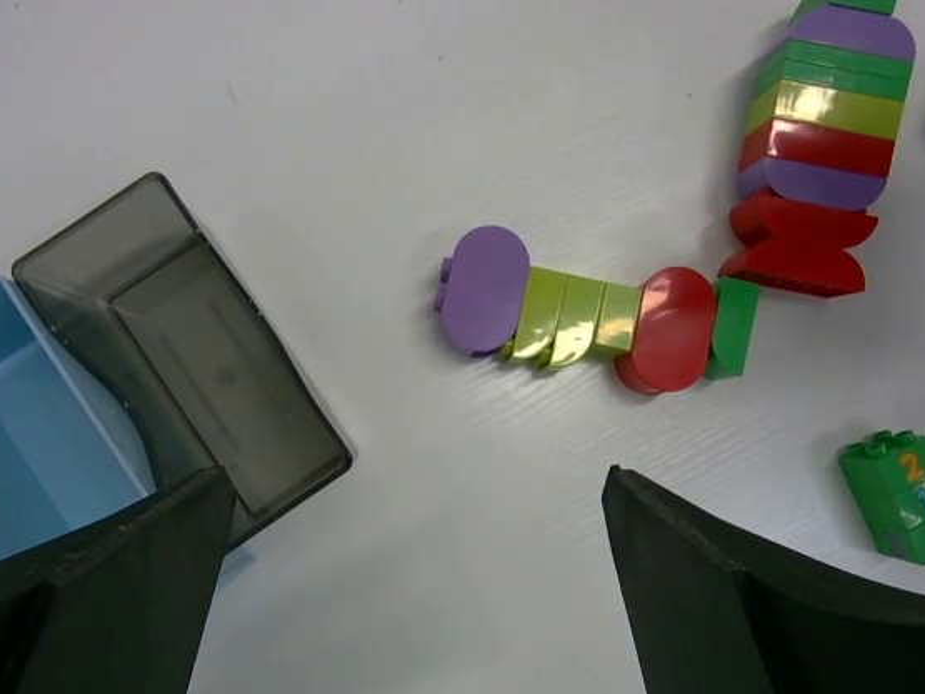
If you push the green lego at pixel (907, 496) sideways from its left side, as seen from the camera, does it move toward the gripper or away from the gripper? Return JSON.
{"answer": "away from the gripper"}
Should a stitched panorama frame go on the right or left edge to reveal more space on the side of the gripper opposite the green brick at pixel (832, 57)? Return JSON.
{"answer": "left"}
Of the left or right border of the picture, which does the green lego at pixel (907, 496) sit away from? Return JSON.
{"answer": "left"}
